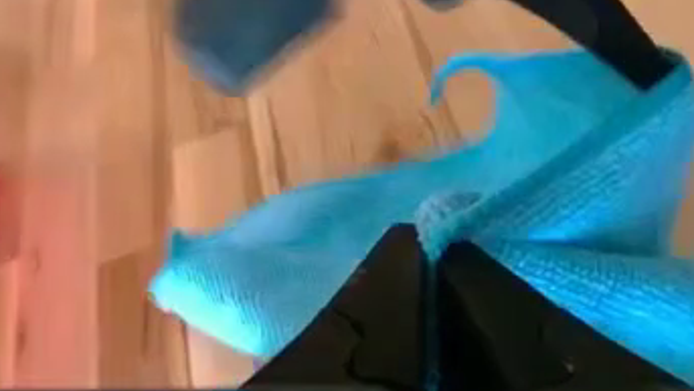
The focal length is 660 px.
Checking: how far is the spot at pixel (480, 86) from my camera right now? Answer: 29.5 centimeters.
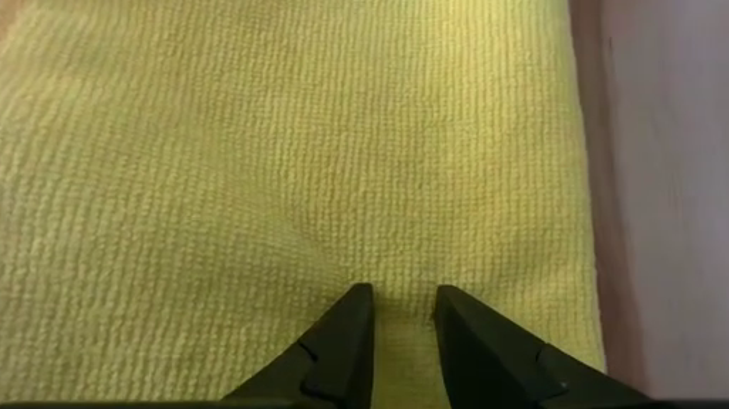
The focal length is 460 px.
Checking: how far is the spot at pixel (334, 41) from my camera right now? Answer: 12.0 centimeters.
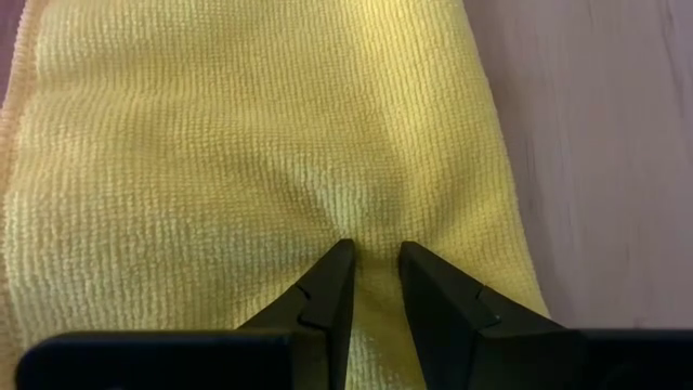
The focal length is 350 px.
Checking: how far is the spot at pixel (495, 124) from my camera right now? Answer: 10.5 centimeters.
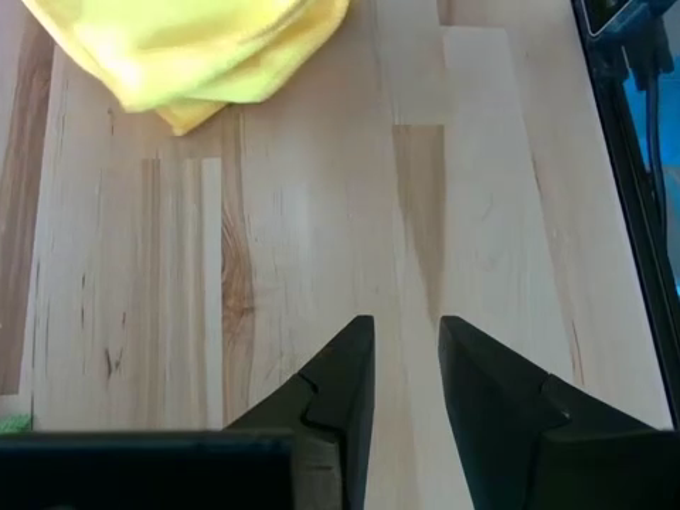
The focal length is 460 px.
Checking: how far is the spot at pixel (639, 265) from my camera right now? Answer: 24.6 centimeters.
